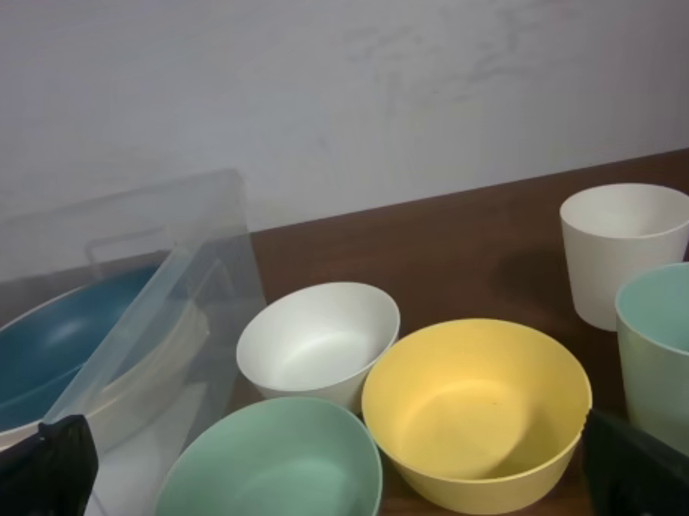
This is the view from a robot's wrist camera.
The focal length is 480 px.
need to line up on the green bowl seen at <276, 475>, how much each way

Slide 32 millimeters left and 170 millimeters down.

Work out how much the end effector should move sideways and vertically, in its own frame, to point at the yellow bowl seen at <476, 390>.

It's 98 millimeters right and 136 millimeters down in the gripper's frame.

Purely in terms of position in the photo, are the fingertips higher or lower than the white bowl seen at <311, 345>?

In the photo, the fingertips appear lower than the white bowl seen at <311, 345>.

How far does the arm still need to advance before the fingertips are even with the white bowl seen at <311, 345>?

266 millimeters ahead.

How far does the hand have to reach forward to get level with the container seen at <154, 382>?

155 millimeters from the fingertips.

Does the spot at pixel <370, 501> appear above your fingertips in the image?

No.

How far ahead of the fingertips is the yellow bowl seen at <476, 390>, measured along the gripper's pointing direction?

Around 183 millimeters forward.

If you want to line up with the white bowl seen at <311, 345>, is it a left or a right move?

Left!

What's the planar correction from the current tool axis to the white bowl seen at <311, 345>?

To center the white bowl seen at <311, 345> on the tool axis, the gripper moves 14 millimeters left and 157 millimeters down.

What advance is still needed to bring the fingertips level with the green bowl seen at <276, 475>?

About 144 millimeters.

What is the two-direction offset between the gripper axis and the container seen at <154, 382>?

To line the gripper up with the container seen at <154, 382> in its own frame, it should move 102 millimeters left and 109 millimeters down.

